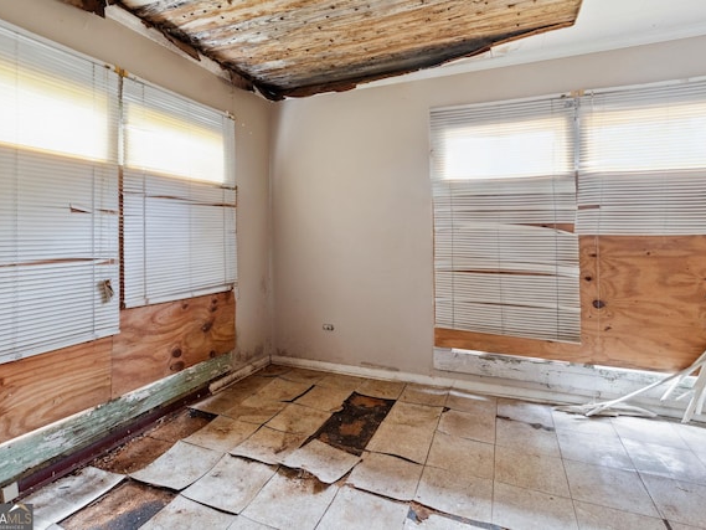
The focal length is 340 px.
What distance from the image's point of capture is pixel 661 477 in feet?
6.33

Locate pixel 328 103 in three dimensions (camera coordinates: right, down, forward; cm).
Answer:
(-25, -160, 342)

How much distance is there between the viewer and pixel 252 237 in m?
3.46

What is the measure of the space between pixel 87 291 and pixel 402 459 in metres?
2.18

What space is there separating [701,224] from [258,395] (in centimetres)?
359

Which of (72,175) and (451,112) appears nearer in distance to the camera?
(72,175)

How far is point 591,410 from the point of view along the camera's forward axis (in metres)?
2.60

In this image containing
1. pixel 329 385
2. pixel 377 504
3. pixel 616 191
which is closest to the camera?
pixel 377 504

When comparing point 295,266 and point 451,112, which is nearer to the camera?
point 451,112

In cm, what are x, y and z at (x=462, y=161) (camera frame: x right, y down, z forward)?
(93, -88, 295)

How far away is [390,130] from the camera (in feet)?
10.5

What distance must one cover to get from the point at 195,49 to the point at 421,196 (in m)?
2.20

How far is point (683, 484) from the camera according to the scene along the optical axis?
1.87 meters

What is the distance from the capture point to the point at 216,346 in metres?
3.02

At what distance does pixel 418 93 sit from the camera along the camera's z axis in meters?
3.09

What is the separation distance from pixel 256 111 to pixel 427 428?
10.7 feet

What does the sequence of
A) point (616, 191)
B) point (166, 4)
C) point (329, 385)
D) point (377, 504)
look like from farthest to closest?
1. point (329, 385)
2. point (616, 191)
3. point (166, 4)
4. point (377, 504)

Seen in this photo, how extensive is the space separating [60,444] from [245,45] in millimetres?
2960

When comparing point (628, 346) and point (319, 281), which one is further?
point (319, 281)

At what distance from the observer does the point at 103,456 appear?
2.12 metres

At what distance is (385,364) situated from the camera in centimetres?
329

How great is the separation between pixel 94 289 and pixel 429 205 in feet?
8.43

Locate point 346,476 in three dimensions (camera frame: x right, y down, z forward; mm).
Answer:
(-35, 1199, 1953)
